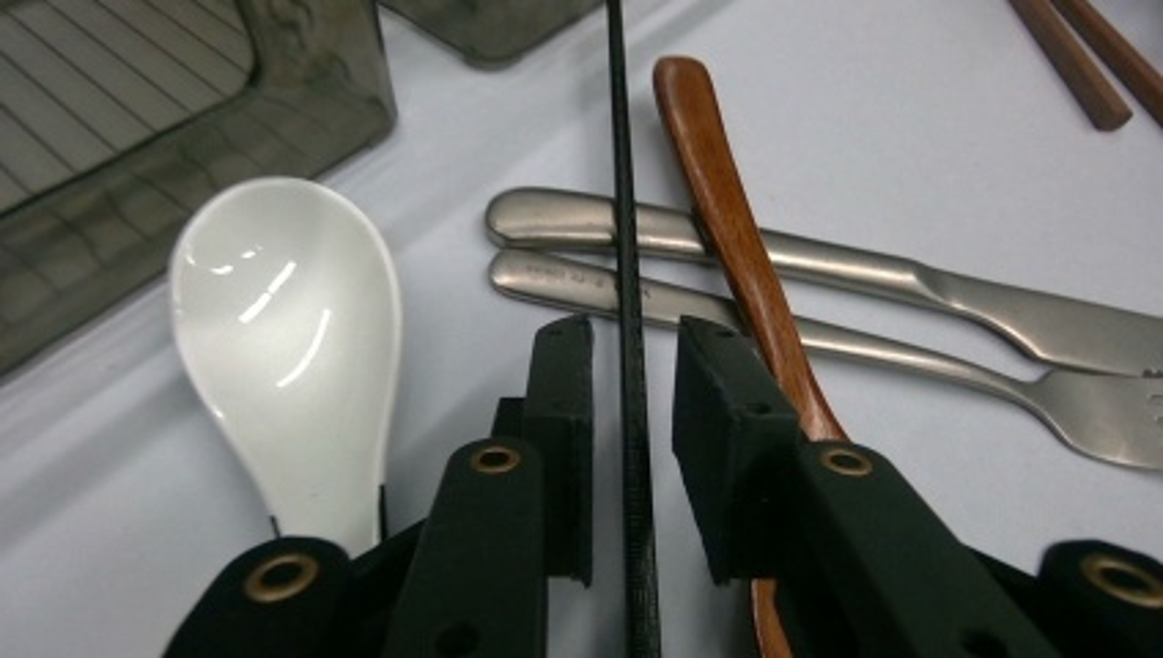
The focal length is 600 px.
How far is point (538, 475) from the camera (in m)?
0.067
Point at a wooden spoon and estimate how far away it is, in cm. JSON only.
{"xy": [684, 89], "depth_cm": 16.2}
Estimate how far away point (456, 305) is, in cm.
13.8
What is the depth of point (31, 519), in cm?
10.7
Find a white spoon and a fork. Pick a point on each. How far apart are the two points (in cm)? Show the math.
White spoon: pixel (283, 291), depth ≈ 12.1 cm
Fork: pixel (1101, 409), depth ≈ 13.7 cm
Offset across the image ≈ 18.3 cm
Depth offset = 13.7 − 12.1 = 1.6 cm
Distance = √(offset across the image² + depth offset²) = √(18.3² + 1.6²) = 18.4 cm
